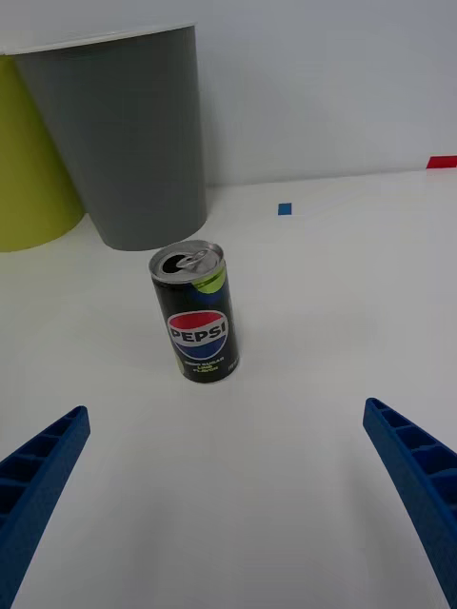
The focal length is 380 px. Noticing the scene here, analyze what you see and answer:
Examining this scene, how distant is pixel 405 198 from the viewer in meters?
0.509

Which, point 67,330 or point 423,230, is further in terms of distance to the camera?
point 423,230

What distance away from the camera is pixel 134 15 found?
48.2 centimetres

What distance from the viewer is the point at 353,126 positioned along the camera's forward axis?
1.797 ft

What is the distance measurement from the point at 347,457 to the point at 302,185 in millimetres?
457

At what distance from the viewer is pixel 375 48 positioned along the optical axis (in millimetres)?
484

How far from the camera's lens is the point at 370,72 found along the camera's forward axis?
0.502 metres

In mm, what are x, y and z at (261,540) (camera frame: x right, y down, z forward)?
(20, 130, 206)

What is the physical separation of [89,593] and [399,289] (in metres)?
0.336

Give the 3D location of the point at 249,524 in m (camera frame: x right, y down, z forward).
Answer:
(0.015, 0.125, 0.213)

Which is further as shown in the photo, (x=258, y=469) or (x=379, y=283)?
(x=379, y=283)

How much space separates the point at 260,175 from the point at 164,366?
1.332ft

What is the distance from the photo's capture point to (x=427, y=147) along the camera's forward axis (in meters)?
0.558

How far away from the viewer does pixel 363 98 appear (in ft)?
1.714

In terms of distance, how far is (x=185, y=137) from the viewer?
0.423 meters

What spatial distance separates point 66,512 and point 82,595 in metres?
0.049

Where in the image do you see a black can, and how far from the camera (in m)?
(197,311), 0.251 m

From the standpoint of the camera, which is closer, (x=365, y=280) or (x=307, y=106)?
(x=365, y=280)
